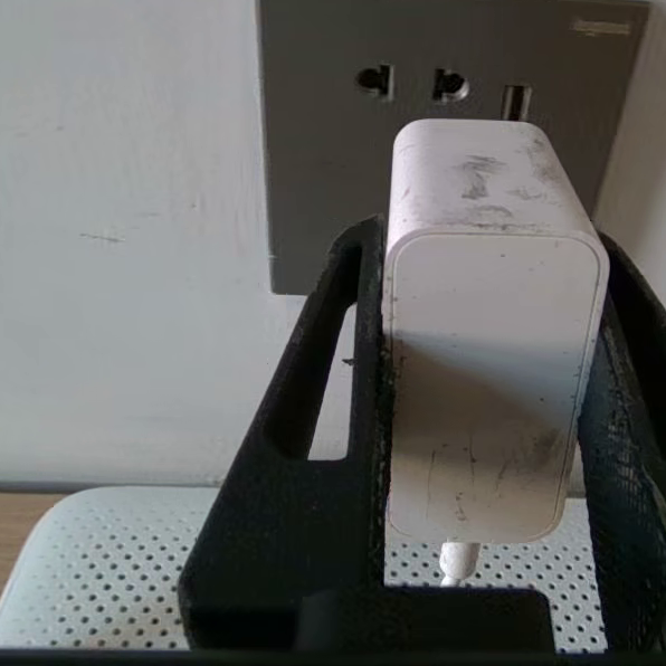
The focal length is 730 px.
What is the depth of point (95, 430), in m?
0.249
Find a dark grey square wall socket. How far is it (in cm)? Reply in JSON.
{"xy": [393, 51], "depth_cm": 16.6}
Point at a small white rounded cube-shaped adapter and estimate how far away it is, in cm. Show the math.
Pixel: (497, 264)
Opposite edges: (386, 329), (596, 335)
Size in the image = sqrt((596 - 386)^2 + (335 - 329)^2) = 210 px
True size: about 2.8 cm
Depth = focal length * true size / size in the image = 730 * 2.8 / 210 = 9.7 cm
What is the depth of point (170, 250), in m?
0.208
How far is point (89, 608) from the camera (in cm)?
21.2
